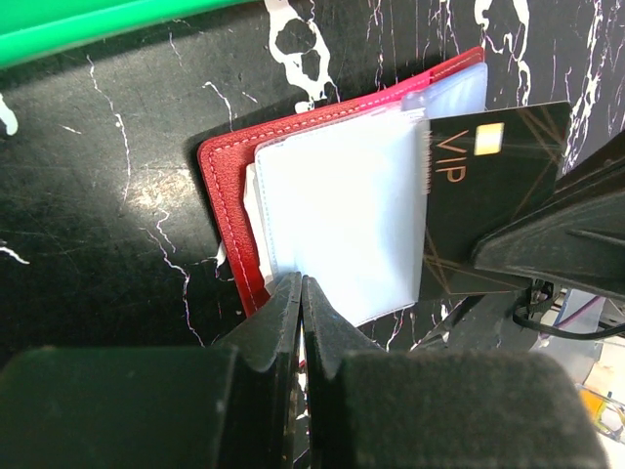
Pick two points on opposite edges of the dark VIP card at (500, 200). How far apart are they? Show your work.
Actual size ≈ 4.5 cm
Opposite edges: (427, 197), (541, 203)
Size in pixels = √((541 - 427)² + (203 - 197)²) = 114 px
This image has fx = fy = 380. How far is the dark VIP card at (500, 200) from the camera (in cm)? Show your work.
Depth = focal length · actual size / size in pixels = 380 · 4.5 / 114 = 15.0 cm
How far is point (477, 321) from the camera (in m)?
0.30
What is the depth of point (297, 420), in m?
0.09
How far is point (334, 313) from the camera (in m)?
0.10
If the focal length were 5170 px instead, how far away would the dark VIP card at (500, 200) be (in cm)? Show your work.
Depth = focal length · actual size / size in pixels = 5170 · 4.5 / 114 = 204.1 cm
